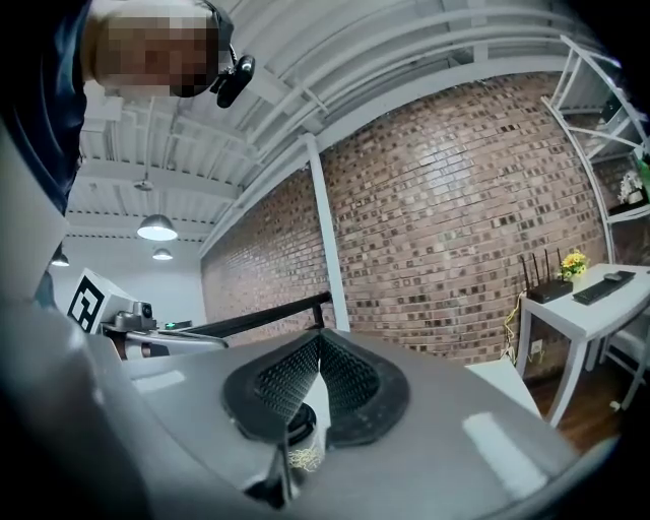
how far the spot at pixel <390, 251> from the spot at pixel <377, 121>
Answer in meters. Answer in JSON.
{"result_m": 1.12}
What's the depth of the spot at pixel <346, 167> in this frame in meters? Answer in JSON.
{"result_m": 1.21}
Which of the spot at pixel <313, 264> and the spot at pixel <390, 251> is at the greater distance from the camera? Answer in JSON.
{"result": "spot at pixel <313, 264>"}
